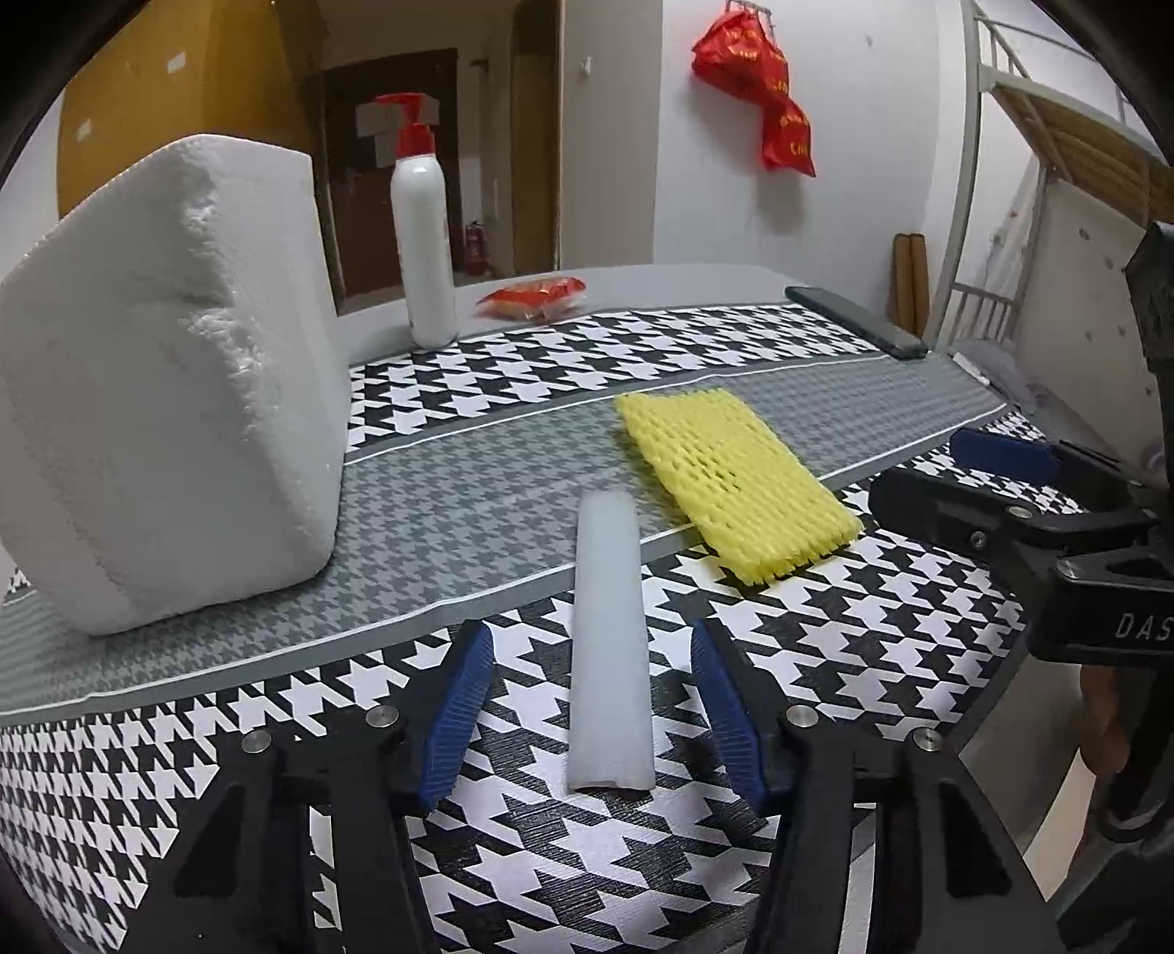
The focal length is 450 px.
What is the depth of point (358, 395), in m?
0.261
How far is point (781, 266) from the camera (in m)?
1.407
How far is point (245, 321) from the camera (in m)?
0.095
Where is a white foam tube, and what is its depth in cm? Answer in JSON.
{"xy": [609, 753], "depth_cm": 10.7}
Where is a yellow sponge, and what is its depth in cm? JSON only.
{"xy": [756, 505], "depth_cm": 16.9}
